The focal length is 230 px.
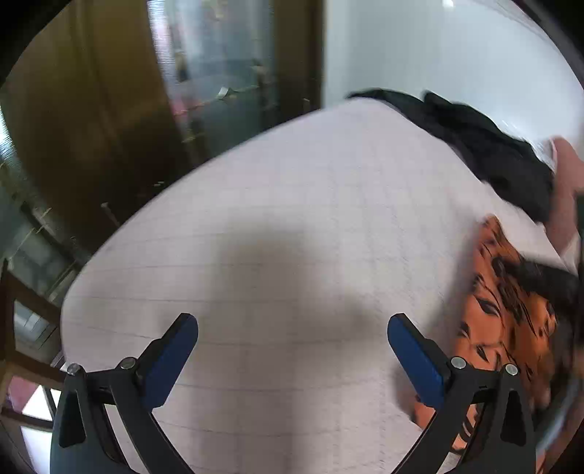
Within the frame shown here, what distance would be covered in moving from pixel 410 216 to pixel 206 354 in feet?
0.671

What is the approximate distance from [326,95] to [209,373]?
1035mm

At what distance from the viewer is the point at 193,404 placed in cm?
10.6

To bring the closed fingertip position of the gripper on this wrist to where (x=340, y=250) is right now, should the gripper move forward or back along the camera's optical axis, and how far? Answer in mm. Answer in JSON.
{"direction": "forward", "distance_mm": 39}

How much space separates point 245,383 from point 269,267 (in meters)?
0.082

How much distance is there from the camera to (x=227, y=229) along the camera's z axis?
0.183 m

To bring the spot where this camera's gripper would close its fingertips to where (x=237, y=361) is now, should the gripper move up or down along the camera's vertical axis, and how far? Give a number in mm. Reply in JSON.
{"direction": "down", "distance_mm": 33}

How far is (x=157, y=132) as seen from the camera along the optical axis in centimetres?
46.9

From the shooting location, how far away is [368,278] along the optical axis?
155 mm

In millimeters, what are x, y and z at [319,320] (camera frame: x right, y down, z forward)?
(18, 45, 139)

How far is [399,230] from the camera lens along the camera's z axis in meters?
0.180

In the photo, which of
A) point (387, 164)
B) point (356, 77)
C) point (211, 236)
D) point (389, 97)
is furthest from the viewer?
point (356, 77)

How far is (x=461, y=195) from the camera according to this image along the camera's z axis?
0.690 ft

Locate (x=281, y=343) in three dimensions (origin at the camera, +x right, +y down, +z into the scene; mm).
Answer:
(-6, 57, 131)

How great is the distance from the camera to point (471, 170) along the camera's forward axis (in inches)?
9.55

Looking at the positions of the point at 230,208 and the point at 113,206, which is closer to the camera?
the point at 230,208

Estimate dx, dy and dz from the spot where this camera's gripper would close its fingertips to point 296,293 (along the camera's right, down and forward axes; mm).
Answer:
(4, -6, 19)

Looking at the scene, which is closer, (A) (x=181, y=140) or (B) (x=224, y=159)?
(B) (x=224, y=159)

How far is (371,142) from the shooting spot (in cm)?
26.2

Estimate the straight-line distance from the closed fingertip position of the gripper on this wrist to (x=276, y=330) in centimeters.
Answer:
1.9

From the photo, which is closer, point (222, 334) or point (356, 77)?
point (222, 334)

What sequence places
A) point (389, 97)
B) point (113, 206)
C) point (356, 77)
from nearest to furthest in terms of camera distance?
1. point (389, 97)
2. point (113, 206)
3. point (356, 77)

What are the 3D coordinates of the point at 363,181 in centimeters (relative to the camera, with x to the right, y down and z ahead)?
(7.5, -7.3, 21.6)

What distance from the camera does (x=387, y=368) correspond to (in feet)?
0.390

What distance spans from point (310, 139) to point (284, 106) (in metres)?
0.610

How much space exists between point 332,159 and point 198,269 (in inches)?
7.27

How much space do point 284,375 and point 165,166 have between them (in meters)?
0.645
